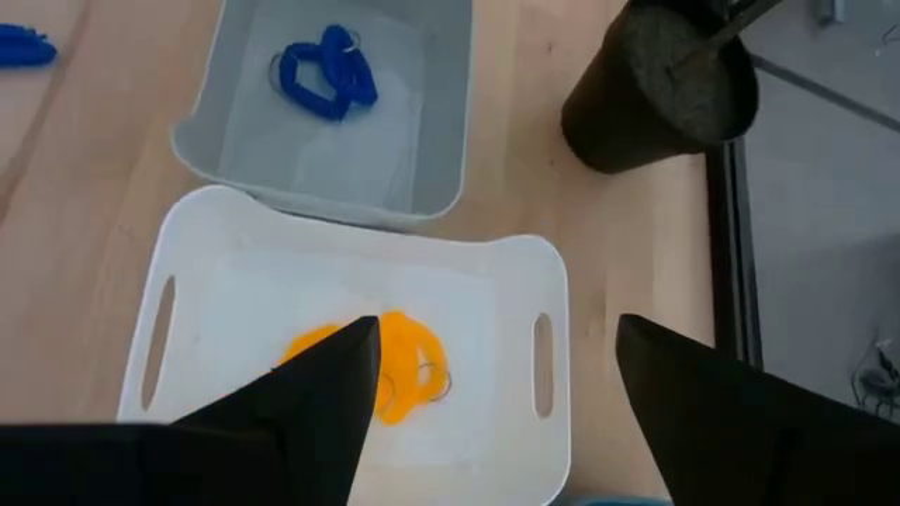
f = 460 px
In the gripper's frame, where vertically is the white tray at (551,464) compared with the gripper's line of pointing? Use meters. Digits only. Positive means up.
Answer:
-0.120
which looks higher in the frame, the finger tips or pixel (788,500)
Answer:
the finger tips
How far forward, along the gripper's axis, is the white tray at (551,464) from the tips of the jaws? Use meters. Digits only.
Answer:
0.078
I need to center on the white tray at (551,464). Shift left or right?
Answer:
right
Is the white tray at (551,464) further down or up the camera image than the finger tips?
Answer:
down
